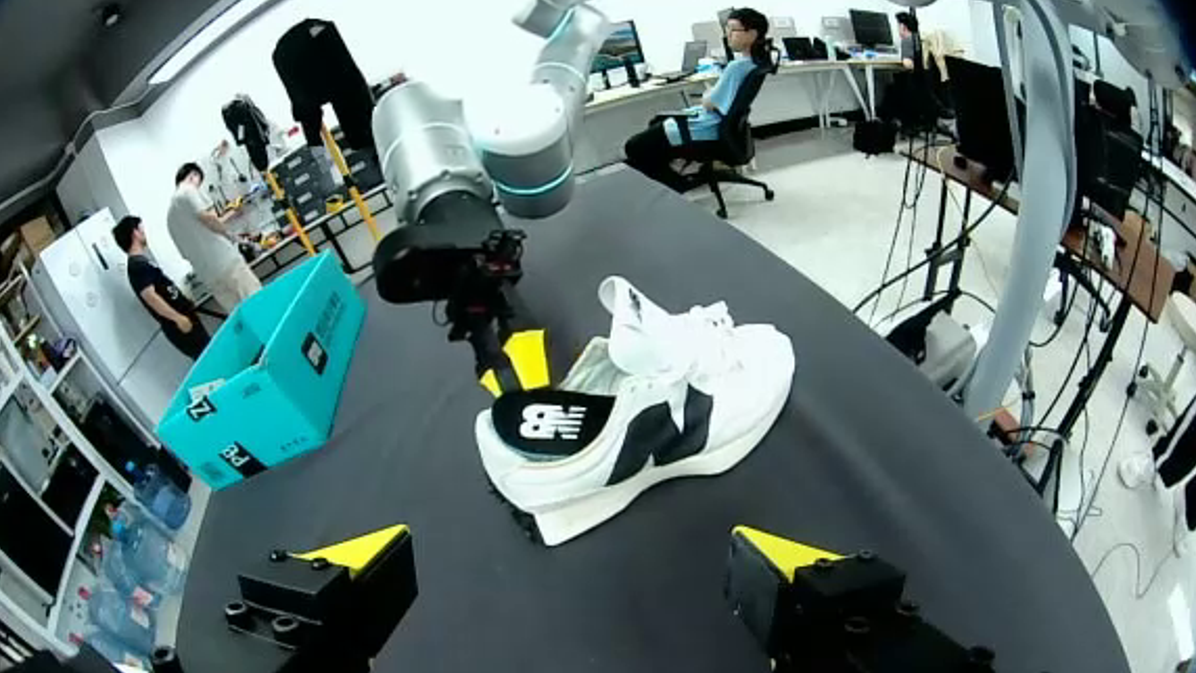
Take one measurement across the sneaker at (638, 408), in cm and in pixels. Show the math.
True size ~ 23.1 cm
Endpoints: (536, 518), (727, 313)
Size in the image = sqrt((727 - 536)**2 + (518 - 313)**2) = 280 px
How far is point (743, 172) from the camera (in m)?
2.797
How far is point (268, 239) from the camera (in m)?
2.513
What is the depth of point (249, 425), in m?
0.495
